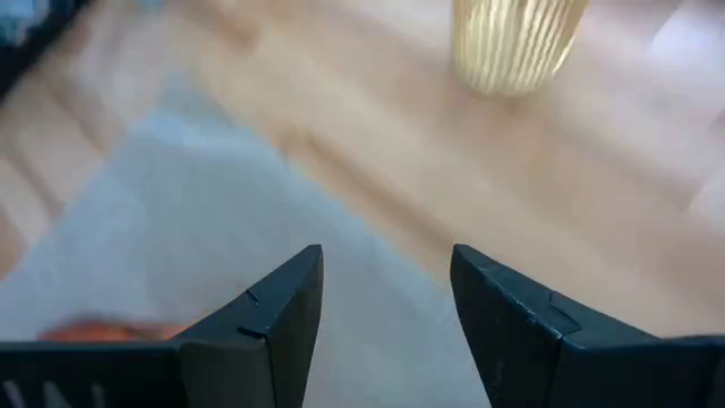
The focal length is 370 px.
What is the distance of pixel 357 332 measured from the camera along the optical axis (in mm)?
233

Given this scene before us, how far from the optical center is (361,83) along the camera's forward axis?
0.916 feet

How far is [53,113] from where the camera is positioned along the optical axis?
35.1 centimetres

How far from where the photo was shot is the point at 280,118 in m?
0.288

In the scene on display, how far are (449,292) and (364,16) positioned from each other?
22.2cm

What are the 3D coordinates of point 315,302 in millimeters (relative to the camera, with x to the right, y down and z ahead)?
(-11, 24, 92)

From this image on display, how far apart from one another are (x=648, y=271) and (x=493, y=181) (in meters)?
0.098

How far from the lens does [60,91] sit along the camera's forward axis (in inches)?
14.06

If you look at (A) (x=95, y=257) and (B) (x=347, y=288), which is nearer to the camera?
(B) (x=347, y=288)

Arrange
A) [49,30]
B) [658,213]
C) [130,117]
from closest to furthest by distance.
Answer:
[658,213] < [130,117] < [49,30]

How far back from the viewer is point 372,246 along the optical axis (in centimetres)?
24.5

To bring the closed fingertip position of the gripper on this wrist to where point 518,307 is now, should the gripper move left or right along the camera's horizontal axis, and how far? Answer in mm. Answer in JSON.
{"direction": "right", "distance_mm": 20}

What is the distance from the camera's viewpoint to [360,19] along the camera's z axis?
294mm

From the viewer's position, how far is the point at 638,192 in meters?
0.216

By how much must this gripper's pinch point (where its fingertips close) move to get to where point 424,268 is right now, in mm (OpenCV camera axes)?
(30, 21, 125)

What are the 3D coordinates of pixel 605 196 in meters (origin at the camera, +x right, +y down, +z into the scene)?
(0.148, -0.006, 0.220)

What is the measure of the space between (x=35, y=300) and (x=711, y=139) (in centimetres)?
49.2

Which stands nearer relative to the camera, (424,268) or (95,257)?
(424,268)

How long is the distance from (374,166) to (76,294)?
256 millimetres

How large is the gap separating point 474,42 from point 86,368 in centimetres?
24.7

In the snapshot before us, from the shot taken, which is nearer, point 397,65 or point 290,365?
point 290,365

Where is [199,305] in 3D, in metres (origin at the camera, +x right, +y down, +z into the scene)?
(-0.114, 0.071, 0.263)

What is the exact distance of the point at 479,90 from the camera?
0.838 feet

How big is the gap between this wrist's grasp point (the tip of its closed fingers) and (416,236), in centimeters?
13.4

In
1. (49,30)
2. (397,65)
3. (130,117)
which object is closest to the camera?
(397,65)

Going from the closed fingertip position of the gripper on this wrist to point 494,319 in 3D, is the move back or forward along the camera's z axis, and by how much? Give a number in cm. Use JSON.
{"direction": "back", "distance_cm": 2.8}

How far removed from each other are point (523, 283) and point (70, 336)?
33.5 cm
